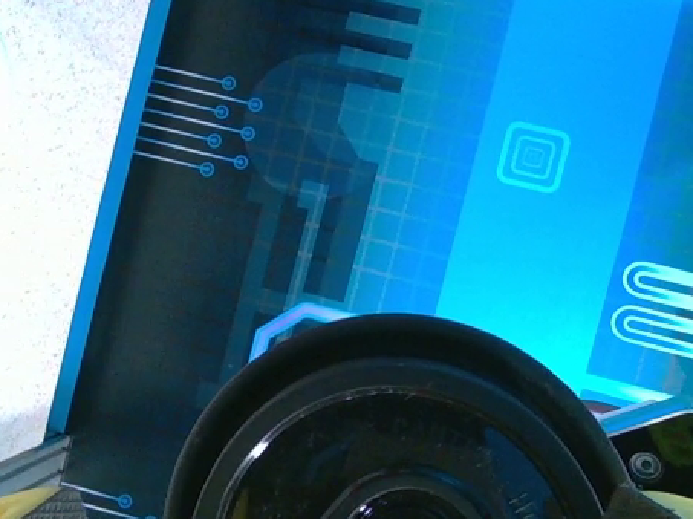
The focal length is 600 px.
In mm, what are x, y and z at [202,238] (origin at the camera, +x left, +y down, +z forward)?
(179, -26, 742)

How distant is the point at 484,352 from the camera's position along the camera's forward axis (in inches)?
3.93

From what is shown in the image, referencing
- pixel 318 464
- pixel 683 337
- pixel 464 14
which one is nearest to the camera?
pixel 318 464

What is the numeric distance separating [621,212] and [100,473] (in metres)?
0.71

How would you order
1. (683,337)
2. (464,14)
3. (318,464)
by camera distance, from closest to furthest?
(318,464) → (683,337) → (464,14)

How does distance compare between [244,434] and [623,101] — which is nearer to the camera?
[244,434]

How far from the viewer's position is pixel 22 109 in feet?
1.67

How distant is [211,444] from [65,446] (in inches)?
28.58

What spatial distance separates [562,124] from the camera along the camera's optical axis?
0.72 meters

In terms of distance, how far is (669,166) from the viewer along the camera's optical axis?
711 millimetres

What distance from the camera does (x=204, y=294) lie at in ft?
2.42

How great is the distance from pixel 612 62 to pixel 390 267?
359mm

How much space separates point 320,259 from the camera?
733mm

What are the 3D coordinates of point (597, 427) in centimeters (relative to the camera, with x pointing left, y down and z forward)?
(-4.2, 2.8, 9.7)

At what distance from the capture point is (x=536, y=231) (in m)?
0.72

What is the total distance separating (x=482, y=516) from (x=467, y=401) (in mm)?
18

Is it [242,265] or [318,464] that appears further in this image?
[242,265]

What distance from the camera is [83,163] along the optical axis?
0.63 metres

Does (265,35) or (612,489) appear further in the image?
(265,35)

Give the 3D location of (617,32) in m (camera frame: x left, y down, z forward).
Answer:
(-0.322, -0.268, 0.727)

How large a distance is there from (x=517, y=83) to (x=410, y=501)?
715 millimetres

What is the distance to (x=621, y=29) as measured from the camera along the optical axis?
2.386 ft

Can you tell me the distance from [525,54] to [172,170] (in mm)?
454
